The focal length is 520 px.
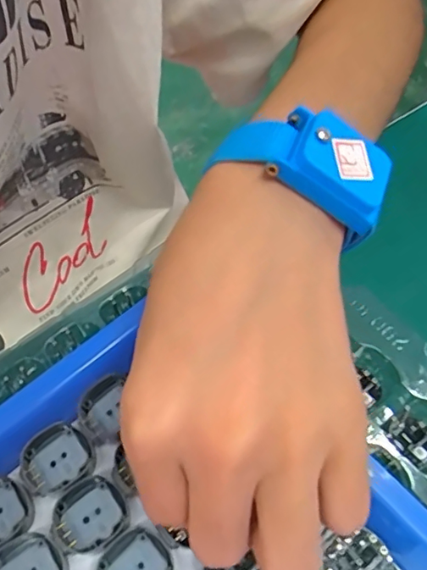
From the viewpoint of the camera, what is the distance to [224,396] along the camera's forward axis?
140 millimetres

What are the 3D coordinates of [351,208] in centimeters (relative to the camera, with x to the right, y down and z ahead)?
(4.3, -2.4, 16.3)

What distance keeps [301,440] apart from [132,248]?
10.44 inches

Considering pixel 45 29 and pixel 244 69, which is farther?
pixel 244 69

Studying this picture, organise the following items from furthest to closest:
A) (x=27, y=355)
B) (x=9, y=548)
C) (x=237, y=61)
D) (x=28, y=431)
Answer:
(x=237, y=61) > (x=27, y=355) > (x=28, y=431) > (x=9, y=548)

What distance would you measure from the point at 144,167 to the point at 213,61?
0.07 metres

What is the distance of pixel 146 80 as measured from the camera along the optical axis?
250mm

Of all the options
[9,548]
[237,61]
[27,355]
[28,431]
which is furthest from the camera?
[237,61]

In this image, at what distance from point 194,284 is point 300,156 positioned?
5.0 centimetres

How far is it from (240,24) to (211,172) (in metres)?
0.12

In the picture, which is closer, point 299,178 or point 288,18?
point 299,178

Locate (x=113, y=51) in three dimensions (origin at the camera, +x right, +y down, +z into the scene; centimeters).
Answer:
(-4.7, -11.1, 24.2)

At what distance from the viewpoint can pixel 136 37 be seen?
23.6 centimetres

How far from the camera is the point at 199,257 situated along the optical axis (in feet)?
0.52

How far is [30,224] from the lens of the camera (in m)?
0.33

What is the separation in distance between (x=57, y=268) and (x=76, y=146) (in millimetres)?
88

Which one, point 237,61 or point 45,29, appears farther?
point 237,61

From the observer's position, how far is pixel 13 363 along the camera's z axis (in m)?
0.25

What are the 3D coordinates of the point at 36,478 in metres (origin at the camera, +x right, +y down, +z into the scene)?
(-0.073, 0.079, 0.212)

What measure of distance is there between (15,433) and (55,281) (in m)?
0.15

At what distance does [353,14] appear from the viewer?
302 mm

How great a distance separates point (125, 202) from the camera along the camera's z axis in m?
0.36

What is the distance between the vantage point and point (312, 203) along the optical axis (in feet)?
0.54
